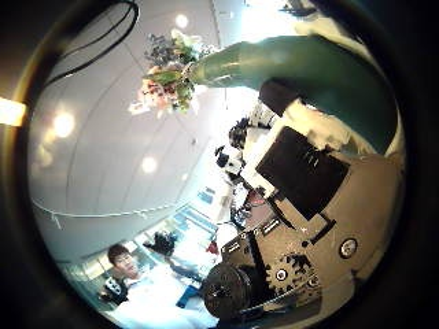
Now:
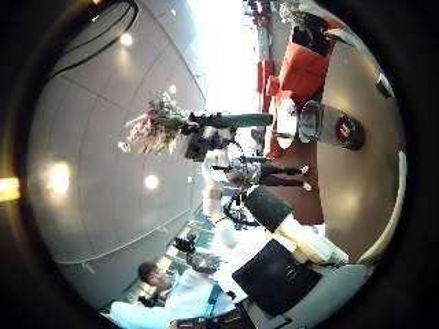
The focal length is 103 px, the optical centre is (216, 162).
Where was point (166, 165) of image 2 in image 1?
[170, 153]
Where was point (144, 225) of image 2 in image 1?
[127, 203]
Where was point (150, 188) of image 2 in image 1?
[146, 170]
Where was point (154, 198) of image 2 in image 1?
[146, 181]
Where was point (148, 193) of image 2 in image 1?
[142, 175]
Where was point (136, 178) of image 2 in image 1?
[137, 155]
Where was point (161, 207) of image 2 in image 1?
[149, 193]
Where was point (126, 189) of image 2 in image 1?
[124, 162]
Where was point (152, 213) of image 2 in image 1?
[139, 195]
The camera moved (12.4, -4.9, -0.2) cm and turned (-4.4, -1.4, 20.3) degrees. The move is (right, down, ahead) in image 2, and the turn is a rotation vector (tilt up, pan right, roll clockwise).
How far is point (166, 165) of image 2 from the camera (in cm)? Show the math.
Match in image 1: (170, 153)
Lens distortion: small
Corrected for the turn = (170, 153) rotated by (4.4, 1.4, -20.3) degrees = (171, 161)
Parallax in x = 171 − 166 = 5 px, too small to triangulate
Depth ≈ 215.4 cm
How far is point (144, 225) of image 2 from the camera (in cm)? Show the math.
Match in image 1: (127, 203)
Lens distortion: too large to triangulate
Depth ≈ 148.1 cm
